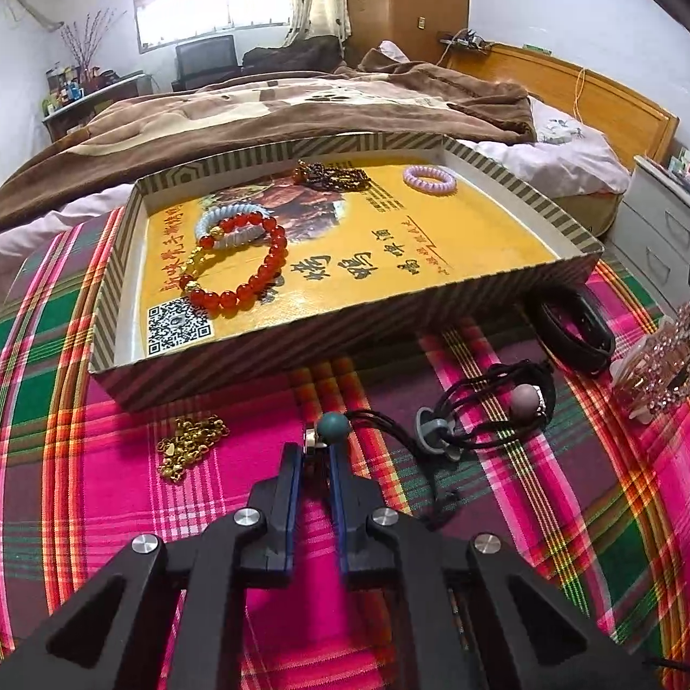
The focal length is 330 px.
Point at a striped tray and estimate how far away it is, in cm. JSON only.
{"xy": [154, 380], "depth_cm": 12.9}
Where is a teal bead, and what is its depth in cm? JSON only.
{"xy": [332, 429], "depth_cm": 12.0}
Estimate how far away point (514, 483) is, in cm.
12.0
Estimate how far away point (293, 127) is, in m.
0.527
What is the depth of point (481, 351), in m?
0.161
